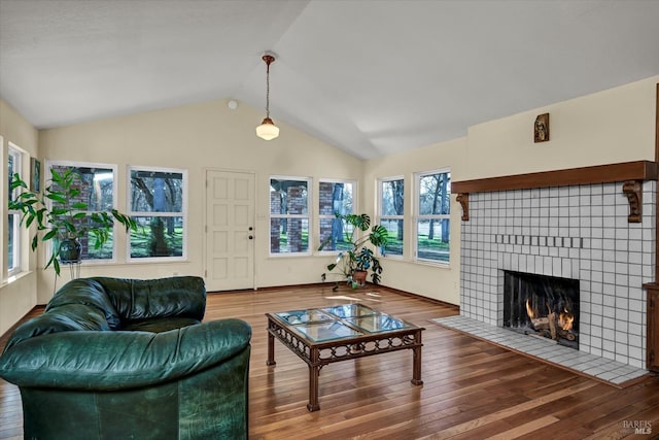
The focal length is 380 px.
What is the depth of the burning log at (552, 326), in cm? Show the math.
Opposite edges: (550, 312), (554, 341)
Actual size ≈ 28.6 cm
Size in the image = √((554 - 550)² + (341 - 312)²) = 29 px
Distance = focal length × actual size / size in the image = 380 × 28.6 / 29 = 374.8 cm
